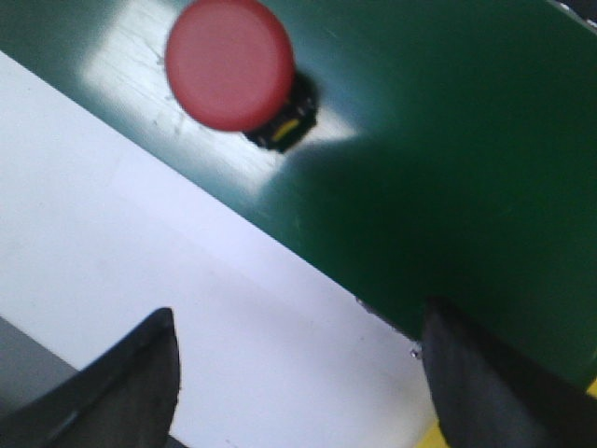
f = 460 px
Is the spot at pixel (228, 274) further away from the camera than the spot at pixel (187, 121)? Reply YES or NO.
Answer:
YES
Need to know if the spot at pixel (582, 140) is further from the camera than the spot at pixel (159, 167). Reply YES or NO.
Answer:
NO
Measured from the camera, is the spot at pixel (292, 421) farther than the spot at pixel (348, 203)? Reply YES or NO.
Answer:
YES
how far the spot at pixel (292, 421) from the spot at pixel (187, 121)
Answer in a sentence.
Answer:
Taking depth into account, the spot at pixel (292, 421) and the spot at pixel (187, 121) are 20.2 centimetres apart.
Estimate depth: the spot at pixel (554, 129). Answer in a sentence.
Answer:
Looking through the camera, the spot at pixel (554, 129) is about 19.8 centimetres away.
